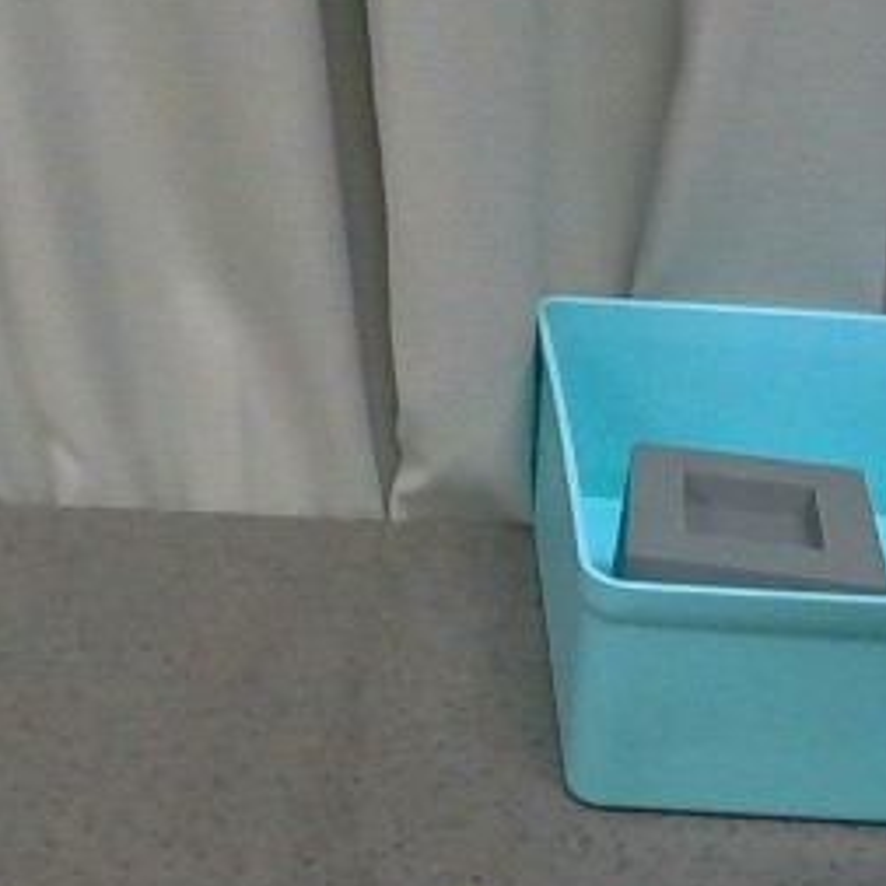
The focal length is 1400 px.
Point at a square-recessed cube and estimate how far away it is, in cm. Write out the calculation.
Position in the image: (751, 523)
Edges: (624, 510), (875, 530)
Size in pixels = √((875 - 624)² + (530 - 510)²) = 252 px
Actual size ≈ 9.2 cm
Distance = focal length · actual size / size in pixels = 1400 · 9.2 / 252 = 51.1 cm
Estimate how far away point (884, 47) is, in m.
0.55
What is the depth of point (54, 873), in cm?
47.2
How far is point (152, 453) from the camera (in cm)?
66.1
